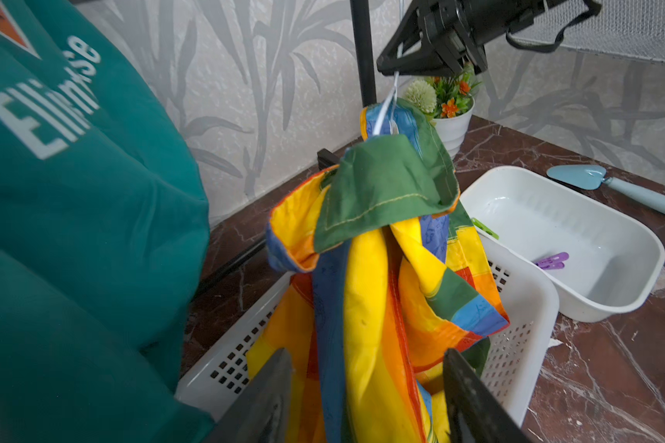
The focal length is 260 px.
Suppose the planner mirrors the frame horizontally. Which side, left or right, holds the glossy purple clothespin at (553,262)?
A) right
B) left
B)
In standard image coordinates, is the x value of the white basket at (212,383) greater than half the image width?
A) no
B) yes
A)
